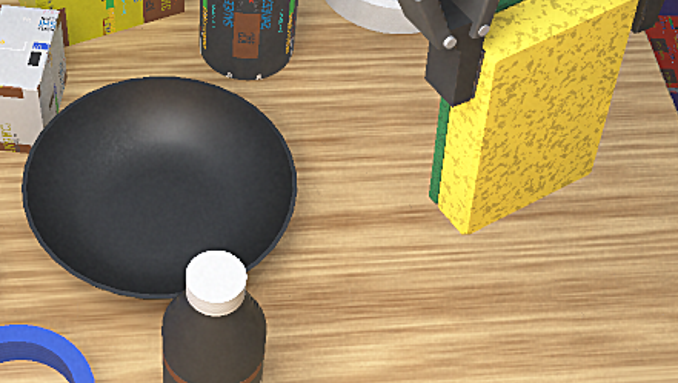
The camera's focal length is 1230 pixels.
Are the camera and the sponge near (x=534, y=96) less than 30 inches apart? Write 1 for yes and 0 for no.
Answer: 1
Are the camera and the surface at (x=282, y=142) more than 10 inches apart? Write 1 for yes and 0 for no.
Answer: 1
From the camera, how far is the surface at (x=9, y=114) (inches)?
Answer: 31.7 inches.
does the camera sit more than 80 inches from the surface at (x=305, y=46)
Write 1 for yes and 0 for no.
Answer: 0
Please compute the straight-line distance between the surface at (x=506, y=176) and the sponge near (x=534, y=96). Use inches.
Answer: 1.9 inches.
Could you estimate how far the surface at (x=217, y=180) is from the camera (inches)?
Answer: 33.0 inches.
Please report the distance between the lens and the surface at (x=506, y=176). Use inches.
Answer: 21.2 inches.
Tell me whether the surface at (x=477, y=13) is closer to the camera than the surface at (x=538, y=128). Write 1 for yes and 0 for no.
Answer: 1
